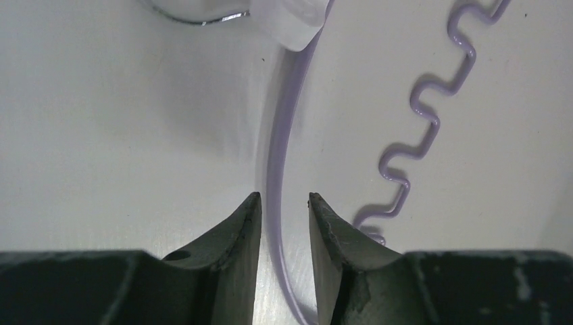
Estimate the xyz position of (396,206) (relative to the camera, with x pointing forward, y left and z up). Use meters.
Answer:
(0.219, -0.082, -0.032)

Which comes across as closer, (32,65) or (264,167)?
(32,65)

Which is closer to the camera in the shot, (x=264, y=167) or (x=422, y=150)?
(x=264, y=167)

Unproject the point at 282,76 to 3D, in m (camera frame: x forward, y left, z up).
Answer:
(0.151, 0.003, 0.045)

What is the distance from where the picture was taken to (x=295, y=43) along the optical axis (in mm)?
139

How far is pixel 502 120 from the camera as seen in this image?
0.225m

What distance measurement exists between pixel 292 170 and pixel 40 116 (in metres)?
0.122

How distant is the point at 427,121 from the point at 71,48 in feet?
0.660

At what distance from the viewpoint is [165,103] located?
0.136m

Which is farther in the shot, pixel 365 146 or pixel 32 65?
pixel 365 146

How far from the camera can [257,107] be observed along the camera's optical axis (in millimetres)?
152

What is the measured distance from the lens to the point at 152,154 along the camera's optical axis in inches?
5.62

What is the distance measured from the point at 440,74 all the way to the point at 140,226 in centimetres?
20.2

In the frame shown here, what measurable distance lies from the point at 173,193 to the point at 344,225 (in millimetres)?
97

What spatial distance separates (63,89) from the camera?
0.120 meters

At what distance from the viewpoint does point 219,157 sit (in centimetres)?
15.5

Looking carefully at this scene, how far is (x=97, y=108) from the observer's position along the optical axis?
127 millimetres
